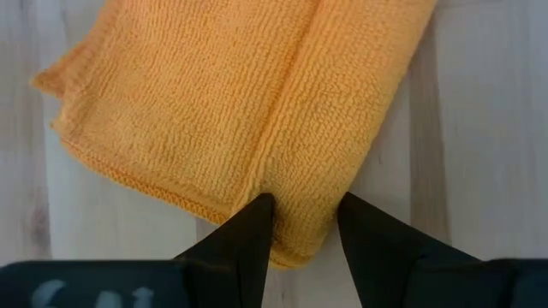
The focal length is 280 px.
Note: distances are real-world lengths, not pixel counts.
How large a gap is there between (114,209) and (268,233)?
91 millimetres

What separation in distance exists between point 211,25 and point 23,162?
0.130 meters

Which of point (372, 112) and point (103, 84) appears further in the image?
point (103, 84)

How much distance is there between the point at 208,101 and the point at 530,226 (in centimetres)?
12.9

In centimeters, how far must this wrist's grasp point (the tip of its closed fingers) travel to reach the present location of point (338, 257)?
2.7

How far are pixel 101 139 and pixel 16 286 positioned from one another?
0.103 m

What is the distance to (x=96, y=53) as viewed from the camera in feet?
0.410

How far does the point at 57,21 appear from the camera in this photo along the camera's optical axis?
0.141m

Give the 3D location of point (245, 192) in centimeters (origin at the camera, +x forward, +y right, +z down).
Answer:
(11.0, -1.2, 1.4)

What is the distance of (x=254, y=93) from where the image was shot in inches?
4.31

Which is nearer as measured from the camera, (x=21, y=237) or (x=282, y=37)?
(x=282, y=37)

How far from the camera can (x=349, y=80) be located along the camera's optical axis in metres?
0.097

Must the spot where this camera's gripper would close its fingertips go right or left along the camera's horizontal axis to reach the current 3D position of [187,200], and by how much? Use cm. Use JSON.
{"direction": "left", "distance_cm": 4.8}

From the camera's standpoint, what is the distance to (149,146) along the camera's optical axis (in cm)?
12.1

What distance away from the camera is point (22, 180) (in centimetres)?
15.1

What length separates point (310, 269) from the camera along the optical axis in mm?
116

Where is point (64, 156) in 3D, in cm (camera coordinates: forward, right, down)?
(14.4, -11.1, 0.0)

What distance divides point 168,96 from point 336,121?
7.2 centimetres

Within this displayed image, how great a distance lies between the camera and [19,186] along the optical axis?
0.497ft

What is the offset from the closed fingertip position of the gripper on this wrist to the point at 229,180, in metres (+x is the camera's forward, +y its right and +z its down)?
(0.005, -0.029, -0.010)

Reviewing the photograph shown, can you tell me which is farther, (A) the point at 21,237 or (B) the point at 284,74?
(A) the point at 21,237

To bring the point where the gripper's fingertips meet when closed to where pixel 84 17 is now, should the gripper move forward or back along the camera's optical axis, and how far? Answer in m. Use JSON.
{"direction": "forward", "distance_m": 0.027}

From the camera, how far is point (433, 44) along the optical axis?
102 mm

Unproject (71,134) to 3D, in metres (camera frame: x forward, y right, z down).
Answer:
(0.126, -0.094, -0.010)

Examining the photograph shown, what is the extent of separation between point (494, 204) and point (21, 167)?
225 mm
